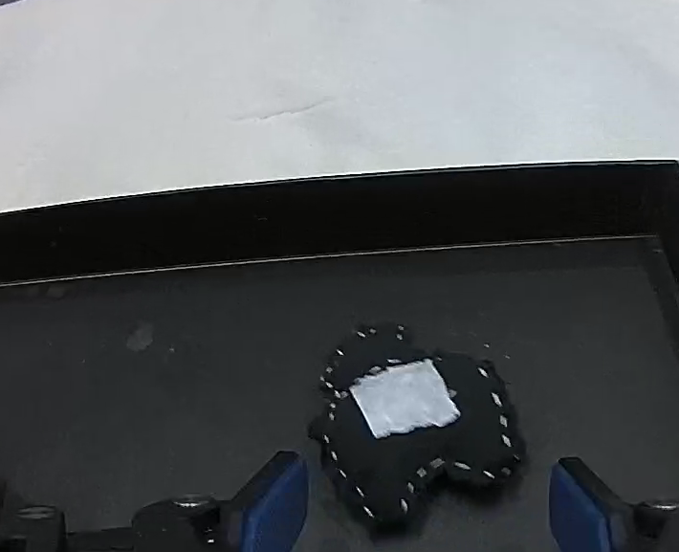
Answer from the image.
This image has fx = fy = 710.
1. Nearer to camera: pixel (75, 128), or pixel (179, 288)?
(a) pixel (75, 128)
(b) pixel (179, 288)
(b) pixel (179, 288)
2. Checking: how far is the black felt toy at (412, 423) from the white cloth at (503, 88)?
(a) 4 inches
(b) 2 inches
(c) 16 inches
(d) 9 inches
(d) 9 inches
3. For pixel (161, 138) and the black felt toy at (412, 423), which is farther from the camera?
(a) pixel (161, 138)
(b) the black felt toy at (412, 423)
(a) pixel (161, 138)
4. please estimate depth for the white cloth at (503, 88)
(a) 13 inches
(b) 6 inches
(c) 3 inches
(a) 13 inches
5. What's the camera depth reading for pixel (539, 393)?
(a) 8 inches
(b) 13 inches
(a) 8 inches
